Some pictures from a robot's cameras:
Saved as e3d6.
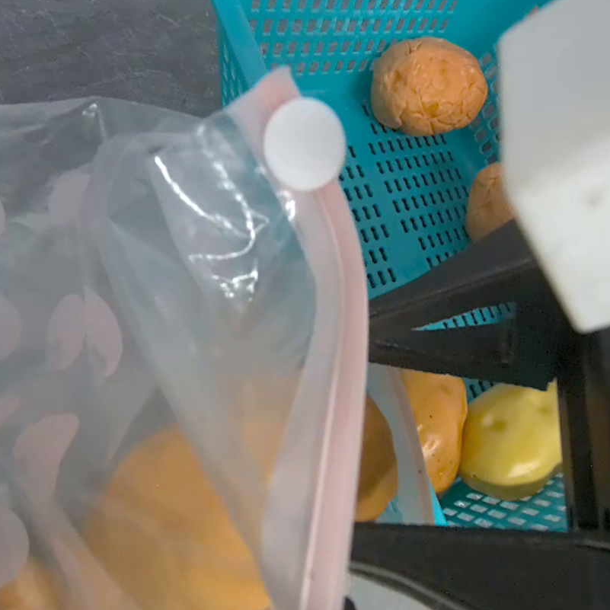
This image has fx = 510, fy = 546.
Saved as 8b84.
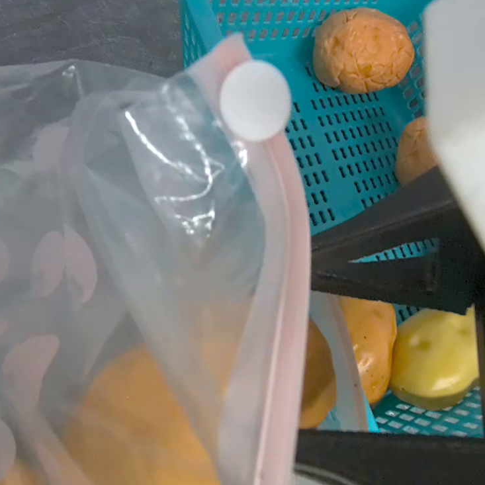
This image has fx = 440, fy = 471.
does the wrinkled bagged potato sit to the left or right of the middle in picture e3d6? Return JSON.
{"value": "right"}
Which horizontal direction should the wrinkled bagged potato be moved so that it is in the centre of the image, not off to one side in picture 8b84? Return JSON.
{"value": "left"}
